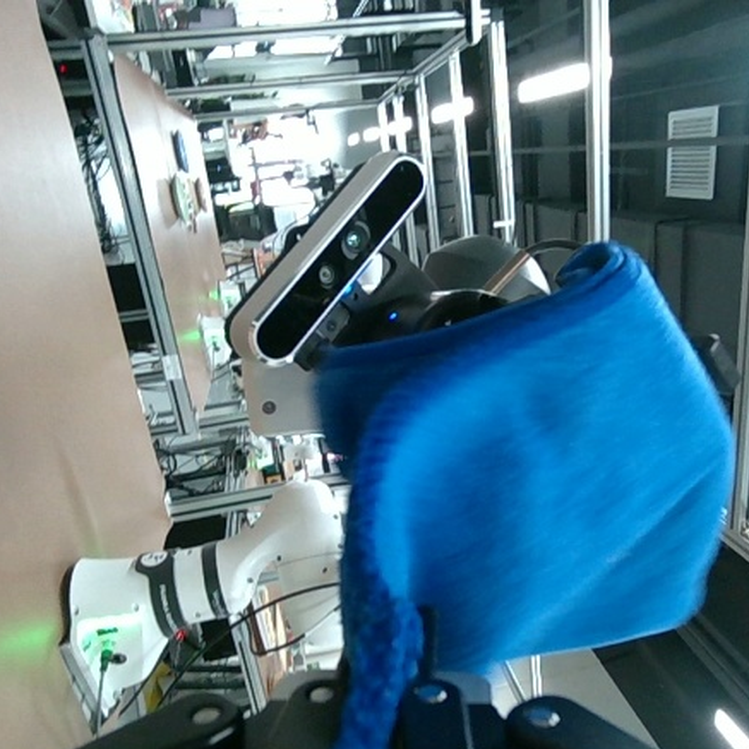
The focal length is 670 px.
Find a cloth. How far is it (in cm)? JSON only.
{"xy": [535, 446], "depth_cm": 15.7}
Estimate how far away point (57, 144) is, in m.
1.285
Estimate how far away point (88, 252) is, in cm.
135.9
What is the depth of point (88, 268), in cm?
134.0
